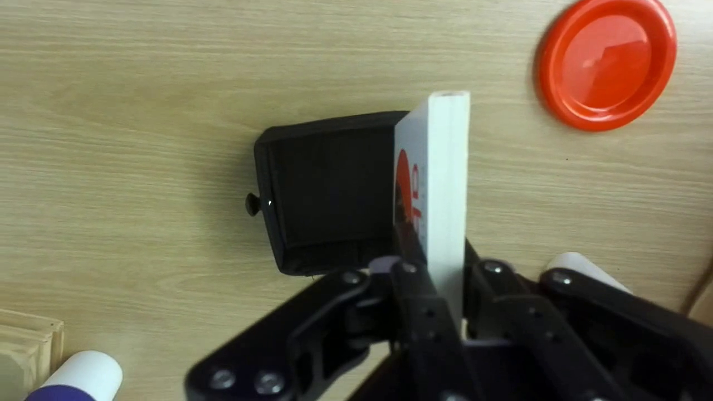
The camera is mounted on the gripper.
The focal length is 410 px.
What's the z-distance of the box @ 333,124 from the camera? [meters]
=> That's 0.358 m.
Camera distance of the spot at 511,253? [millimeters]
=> The camera is 482 mm from the spot at 511,253.
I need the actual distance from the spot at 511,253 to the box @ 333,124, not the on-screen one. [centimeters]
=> Somewhere around 27.0 cm.
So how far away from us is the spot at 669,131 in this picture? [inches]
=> 17.5 in from the camera.
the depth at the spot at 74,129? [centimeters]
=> I'd estimate 40.0 cm.
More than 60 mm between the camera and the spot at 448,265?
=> yes
